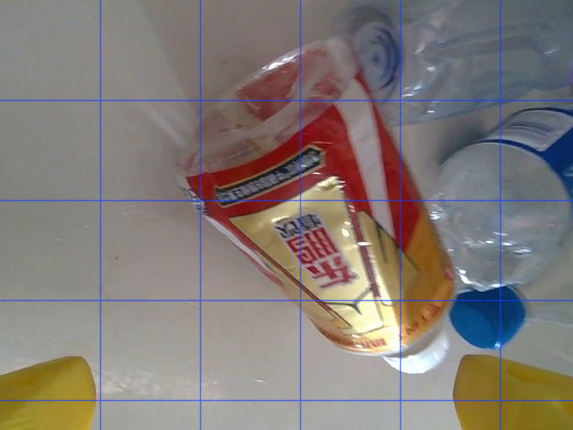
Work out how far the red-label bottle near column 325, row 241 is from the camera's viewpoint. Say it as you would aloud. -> one hundred sixteen millimetres
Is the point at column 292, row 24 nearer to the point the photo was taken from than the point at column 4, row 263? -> no
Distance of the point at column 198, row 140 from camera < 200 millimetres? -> yes
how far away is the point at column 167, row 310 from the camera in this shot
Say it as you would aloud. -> one hundred fifty-three millimetres
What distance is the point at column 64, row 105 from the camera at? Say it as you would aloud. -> one hundred twenty-four millimetres
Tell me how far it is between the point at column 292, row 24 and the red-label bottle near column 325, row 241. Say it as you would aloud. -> ninety millimetres
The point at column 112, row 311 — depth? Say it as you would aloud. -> one hundred forty-two millimetres
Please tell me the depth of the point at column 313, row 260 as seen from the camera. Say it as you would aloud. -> one hundred twenty millimetres
